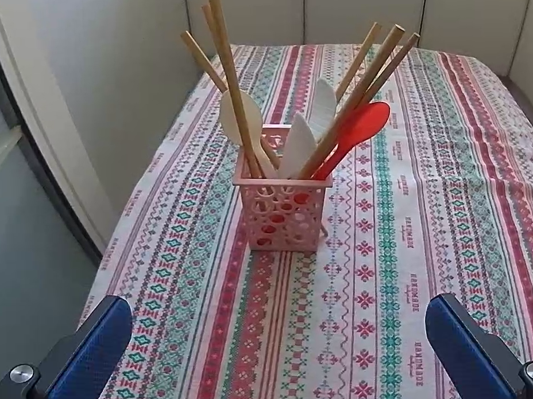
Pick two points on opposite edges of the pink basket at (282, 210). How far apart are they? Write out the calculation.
True size ≈ 7.1 cm
Edge pixels: (241, 199), (321, 216)
Size in pixels = √((321 - 241)² + (216 - 199)²) = 82 px
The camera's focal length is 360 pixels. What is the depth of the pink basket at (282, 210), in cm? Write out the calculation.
Distance from the camera = focal length × true size / size in pixels = 360 × 7.1 / 82 = 31.2 cm
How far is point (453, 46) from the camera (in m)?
1.084
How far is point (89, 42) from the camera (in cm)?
57.9
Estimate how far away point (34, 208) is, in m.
0.357
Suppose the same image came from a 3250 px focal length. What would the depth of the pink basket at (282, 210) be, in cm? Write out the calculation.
Distance from the camera = focal length × true size / size in pixels = 3250 × 7.1 / 82 = 281.4 cm
